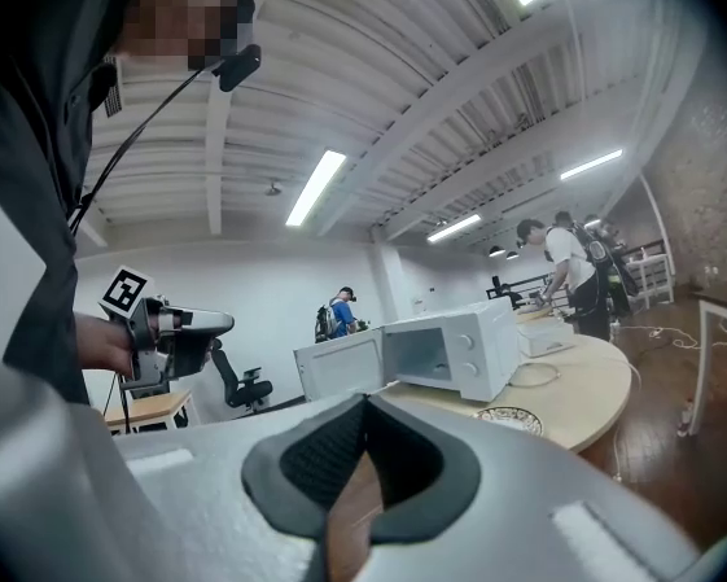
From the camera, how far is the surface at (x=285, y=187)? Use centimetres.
about 232.5 centimetres
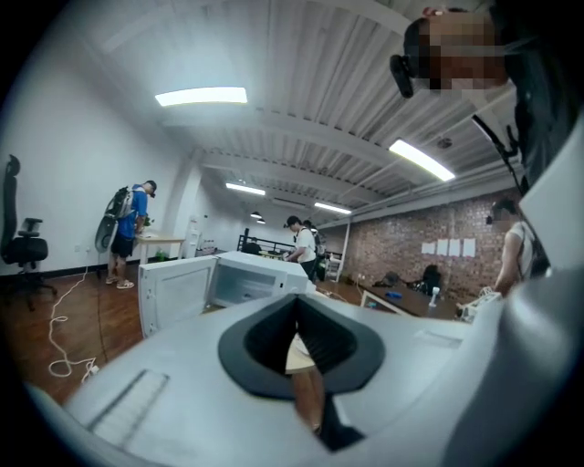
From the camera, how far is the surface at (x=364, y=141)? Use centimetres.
about 180.6 centimetres
